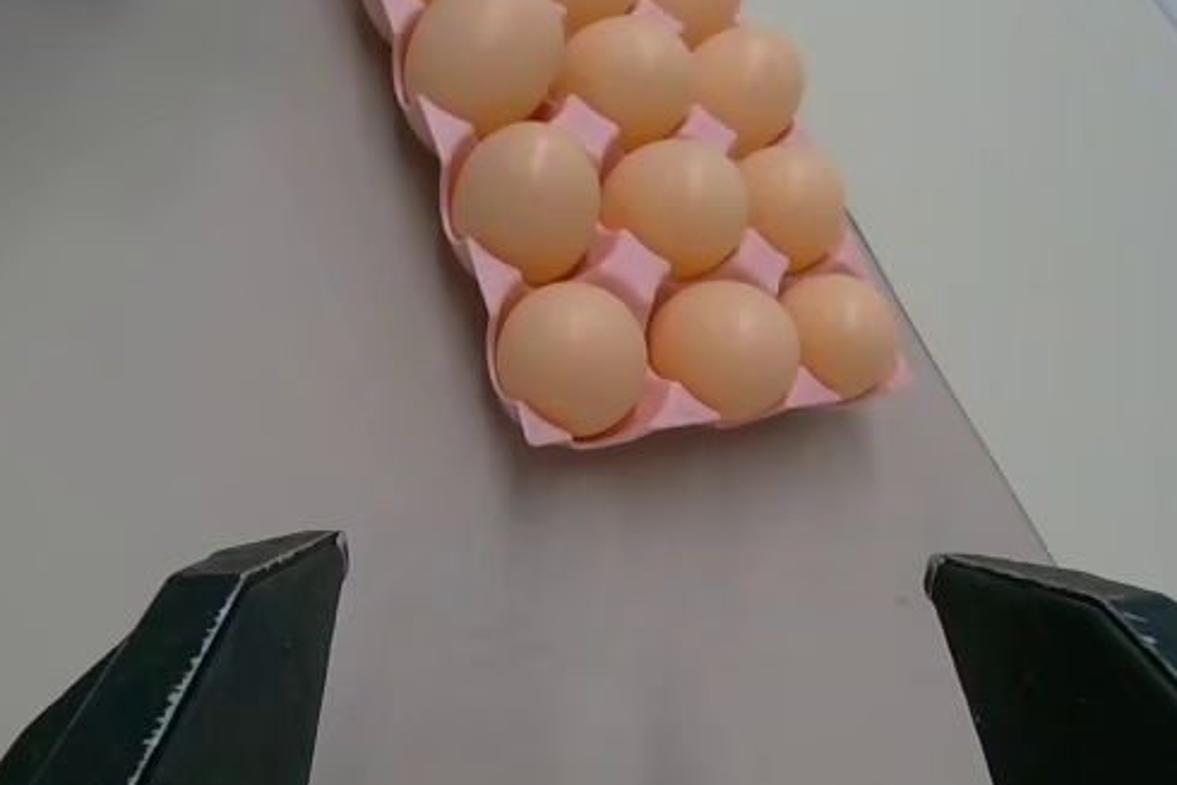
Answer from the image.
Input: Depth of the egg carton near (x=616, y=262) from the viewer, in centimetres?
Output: Approx. 25.9 centimetres
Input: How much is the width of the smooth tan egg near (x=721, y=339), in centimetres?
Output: Approx. 4.0 centimetres
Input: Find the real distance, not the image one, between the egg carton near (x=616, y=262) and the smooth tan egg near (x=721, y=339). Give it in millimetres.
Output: Approx. 36 millimetres
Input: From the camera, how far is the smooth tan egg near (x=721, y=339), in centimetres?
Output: Approx. 25.5 centimetres
